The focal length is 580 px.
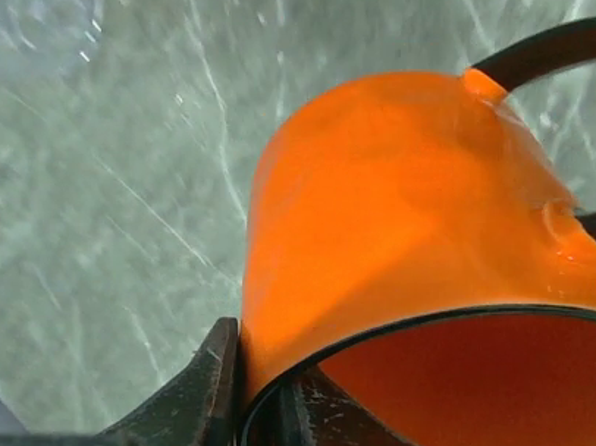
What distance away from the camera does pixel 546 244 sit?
0.321 ft

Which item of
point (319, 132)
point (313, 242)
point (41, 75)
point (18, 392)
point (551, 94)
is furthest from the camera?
point (18, 392)

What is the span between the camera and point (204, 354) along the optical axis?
0.388 feet

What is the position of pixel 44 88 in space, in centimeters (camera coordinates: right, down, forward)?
(-14.2, -7.5, 31.8)

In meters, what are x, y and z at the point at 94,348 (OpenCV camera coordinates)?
(-0.129, 0.079, 0.352)

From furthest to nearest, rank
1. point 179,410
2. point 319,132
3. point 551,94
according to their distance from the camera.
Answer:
point 551,94, point 319,132, point 179,410

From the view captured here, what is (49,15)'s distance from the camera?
30.7cm

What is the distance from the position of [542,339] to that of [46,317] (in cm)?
30.8

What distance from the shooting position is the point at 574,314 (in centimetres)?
9.3

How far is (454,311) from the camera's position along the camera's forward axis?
93mm

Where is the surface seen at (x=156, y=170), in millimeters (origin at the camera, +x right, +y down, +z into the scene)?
(-78, -28, 315)

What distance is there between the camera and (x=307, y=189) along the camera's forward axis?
0.129m

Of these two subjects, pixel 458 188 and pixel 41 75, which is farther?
pixel 41 75

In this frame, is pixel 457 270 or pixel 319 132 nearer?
pixel 457 270

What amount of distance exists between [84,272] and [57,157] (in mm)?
69

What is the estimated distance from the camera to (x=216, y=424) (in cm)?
8.7

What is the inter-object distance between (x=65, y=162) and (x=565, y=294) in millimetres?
295

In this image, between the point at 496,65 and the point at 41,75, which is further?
the point at 41,75

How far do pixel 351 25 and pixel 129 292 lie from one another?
193mm

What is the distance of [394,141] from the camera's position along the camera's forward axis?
4.84 inches

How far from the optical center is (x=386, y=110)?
0.131 meters

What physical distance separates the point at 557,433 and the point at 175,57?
0.245 metres

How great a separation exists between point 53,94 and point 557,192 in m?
0.285
